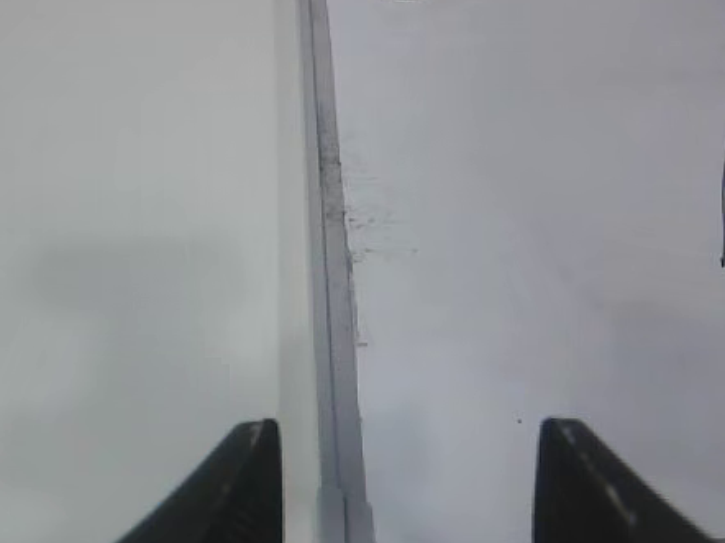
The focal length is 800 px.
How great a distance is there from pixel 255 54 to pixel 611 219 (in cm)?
22.3

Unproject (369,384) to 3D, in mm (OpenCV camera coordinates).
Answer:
(3, 48, 343)

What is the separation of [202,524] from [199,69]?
0.41m

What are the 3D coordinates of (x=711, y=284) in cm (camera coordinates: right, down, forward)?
(16.6, 0.6, 38.0)

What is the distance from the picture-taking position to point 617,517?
0.287 ft

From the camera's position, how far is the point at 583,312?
368 millimetres

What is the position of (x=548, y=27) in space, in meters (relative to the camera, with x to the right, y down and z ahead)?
(0.115, -0.151, 0.494)

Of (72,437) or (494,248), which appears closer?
(72,437)

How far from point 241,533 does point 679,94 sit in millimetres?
436

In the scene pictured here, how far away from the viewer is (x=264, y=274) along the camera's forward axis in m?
0.38

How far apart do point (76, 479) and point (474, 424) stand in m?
0.16

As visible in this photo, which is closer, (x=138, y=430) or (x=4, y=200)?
(x=138, y=430)

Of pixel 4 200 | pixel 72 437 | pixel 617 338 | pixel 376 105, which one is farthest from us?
pixel 376 105

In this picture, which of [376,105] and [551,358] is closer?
[551,358]

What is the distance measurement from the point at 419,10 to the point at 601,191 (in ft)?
0.56

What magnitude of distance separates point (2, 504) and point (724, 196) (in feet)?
1.18

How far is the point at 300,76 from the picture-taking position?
461 millimetres

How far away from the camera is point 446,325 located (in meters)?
0.36

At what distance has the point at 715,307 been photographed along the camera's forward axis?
14.64 inches

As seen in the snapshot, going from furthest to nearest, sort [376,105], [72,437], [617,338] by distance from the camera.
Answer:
1. [376,105]
2. [617,338]
3. [72,437]

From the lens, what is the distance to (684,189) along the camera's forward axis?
416mm

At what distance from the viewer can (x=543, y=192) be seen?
1.351 ft

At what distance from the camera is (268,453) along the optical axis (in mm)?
108
